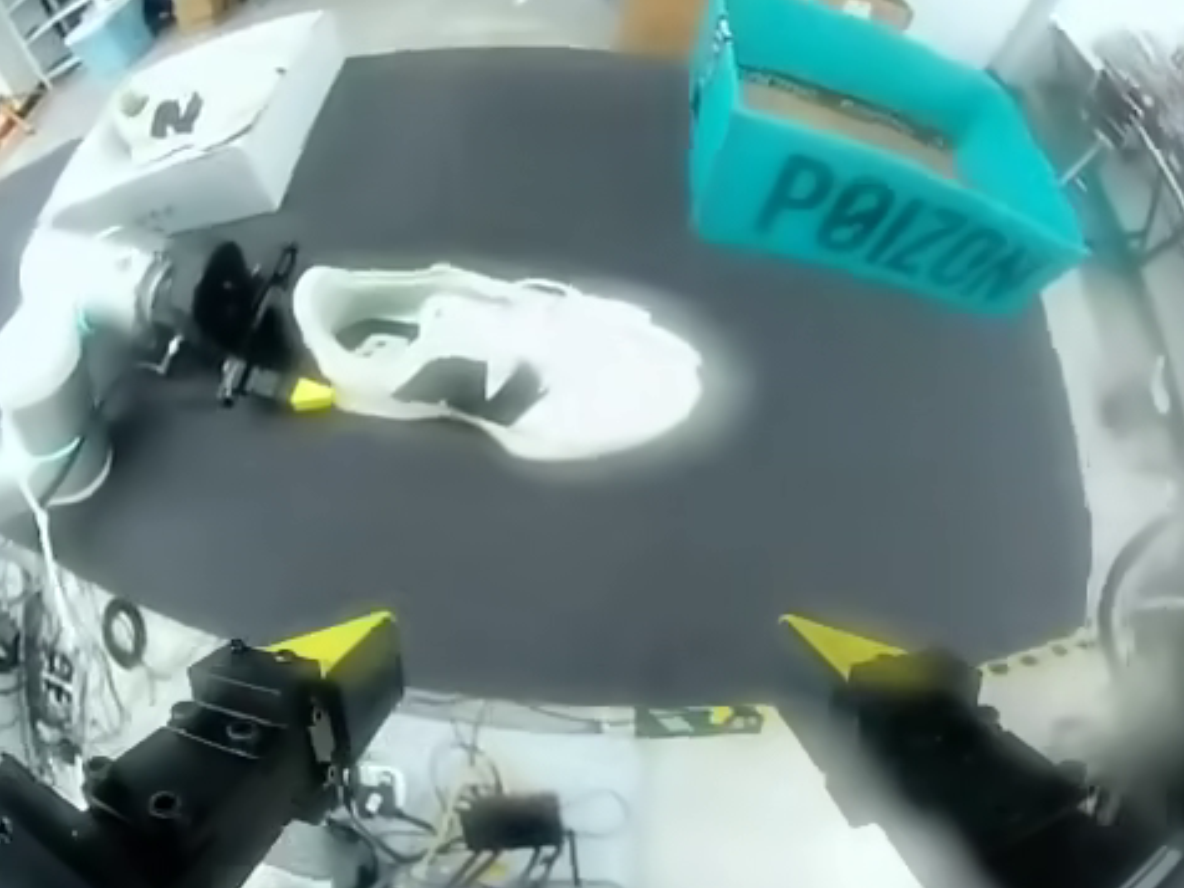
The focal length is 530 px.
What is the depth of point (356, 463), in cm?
38.1
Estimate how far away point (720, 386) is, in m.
0.419
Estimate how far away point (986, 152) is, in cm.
46.9
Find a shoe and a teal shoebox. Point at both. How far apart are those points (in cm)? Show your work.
Shoe: at (568, 376), depth ≈ 34.1 cm
Teal shoebox: at (854, 152), depth ≈ 32.3 cm
Difference in the image plane ≈ 27.8 cm
Depth difference = 34.1 - 32.3 = 1.8 cm
Straight-line distance = sqrt(difference in the image plane^2 + depth difference^2) = sqrt(27.8^2 + 1.8^2) = 27.9 cm
